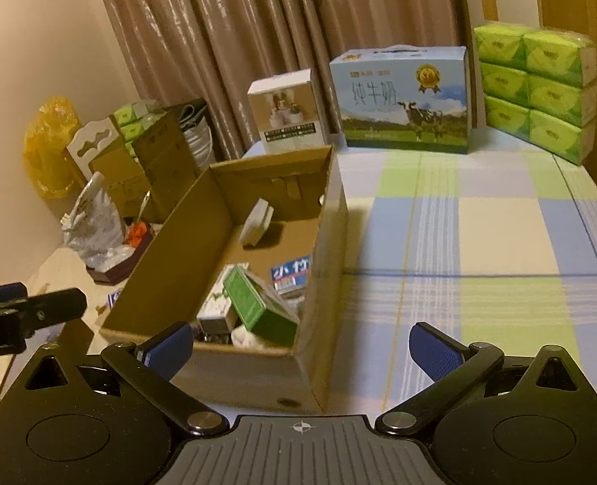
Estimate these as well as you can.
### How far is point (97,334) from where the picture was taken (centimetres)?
~87.5 centimetres

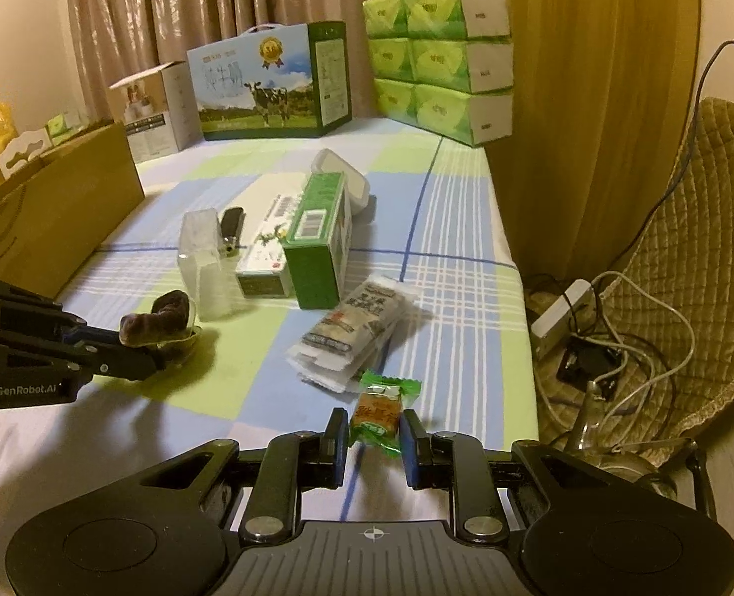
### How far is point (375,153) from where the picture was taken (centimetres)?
~50.8 centimetres

